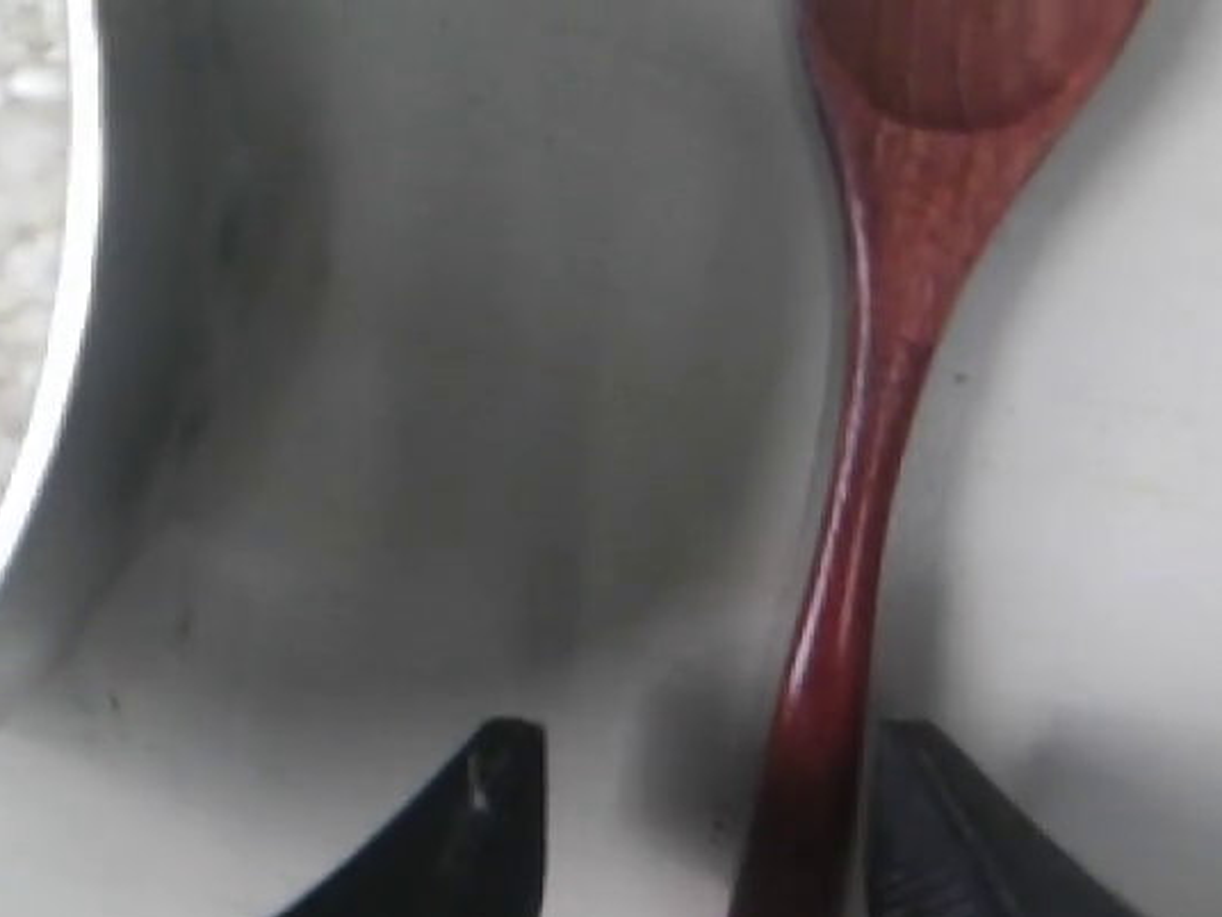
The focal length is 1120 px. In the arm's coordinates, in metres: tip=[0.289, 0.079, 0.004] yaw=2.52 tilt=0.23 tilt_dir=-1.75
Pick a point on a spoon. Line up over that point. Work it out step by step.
Spoon: pixel (947, 96)
Spot straight below the gripper: (729, 728)
Gap right in the picture ≈ 0.023 m
Gap up in the picture ≈ 0.074 m
Picture right, in the arm's axes = (cos(yaw), sin(yaw)) = (cos(2.52), sin(2.52)) = (-0.813, 0.582)
Picture up, in the arm's axes = (-sin(yaw), cos(yaw)) = (-0.582, -0.813)
Move = gap right × picture right + gap up × picture up = 0.023 × (-0.813, 0.582) + 0.074 × (-0.582, -0.813) = (-0.062, -0.047) m
Goal = tip + move = (0.289, 0.079) + (-0.062, -0.047) = (0.227, 0.032) m
Length of the move = √((-0.062)² + (-0.047)²) = 0.078 m
Lined up before moving (within 0.02 m)? 0.078 ≥ 0.02, so no
